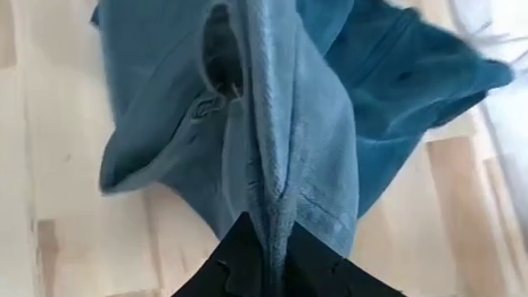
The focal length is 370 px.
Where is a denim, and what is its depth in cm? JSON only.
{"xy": [270, 146], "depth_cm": 9.4}
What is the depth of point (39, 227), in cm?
27.9
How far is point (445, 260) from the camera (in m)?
0.282
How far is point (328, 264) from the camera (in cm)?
7.2
